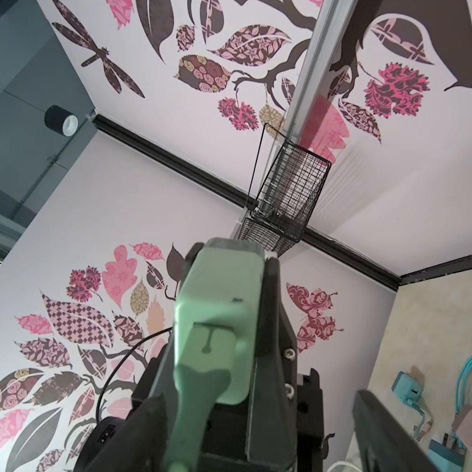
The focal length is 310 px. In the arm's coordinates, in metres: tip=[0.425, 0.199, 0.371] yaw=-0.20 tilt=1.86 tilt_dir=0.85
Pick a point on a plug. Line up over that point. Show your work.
Plug: pixel (220, 315)
Going straight down, the gripper lands at: (254, 409)
Offset right in the image ≈ 0.018 m, ignoring height (the point only appears left of the landing spot because of the viewpoint)
Offset up in the image ≈ -0.005 m, ignoring height (the point only appears above the landing spot because of the viewpoint)
Image right, in the arm's axes = (cos(yaw), sin(yaw)) = (cos(-0.20), sin(-0.20)) = (0.980, -0.199)
Image up, in the arm's axes = (-sin(yaw), cos(yaw)) = (0.199, 0.980)
Move = offset right * image right + offset up * image up = 0.018 * (0.980, -0.199) + (-0.005) * (0.199, 0.980) = (0.017, -0.008) m
Goal = tip + move = (0.425, 0.199) + (0.017, -0.008) = (0.442, 0.191) m
Distance to move = sqrt(0.017^2 + (-0.008)^2) = 0.019 m
Lined up before the move (within 0.02 m)? 0.019 < 0.02, so yes
